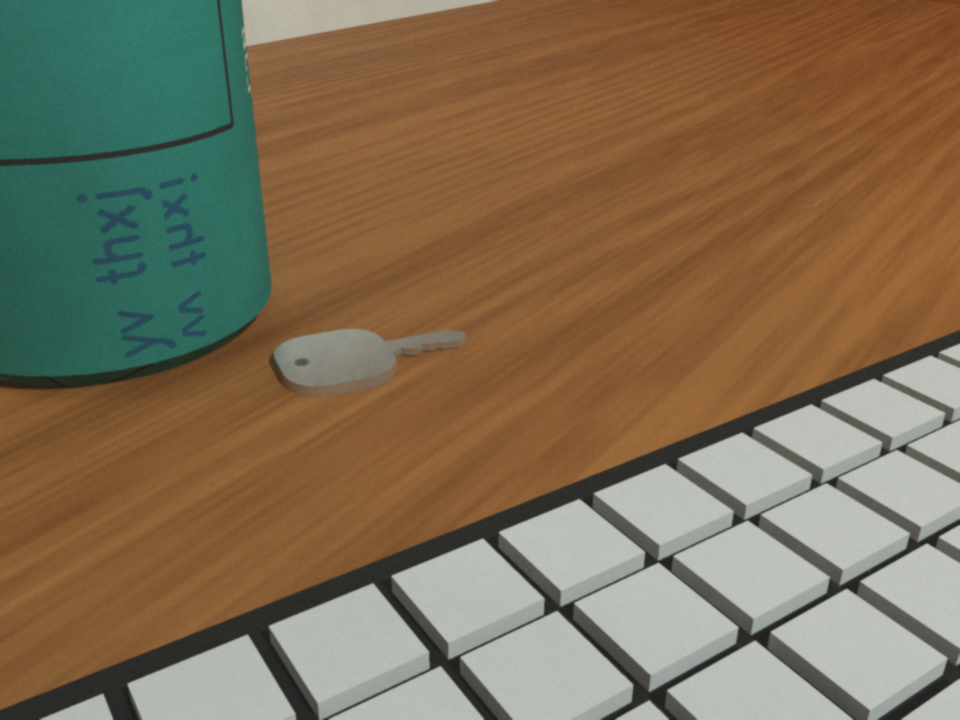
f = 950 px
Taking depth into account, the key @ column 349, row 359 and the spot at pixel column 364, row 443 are three centimetres apart.
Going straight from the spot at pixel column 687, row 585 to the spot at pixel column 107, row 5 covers fifteen centimetres.
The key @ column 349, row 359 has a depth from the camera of twenty-three centimetres.
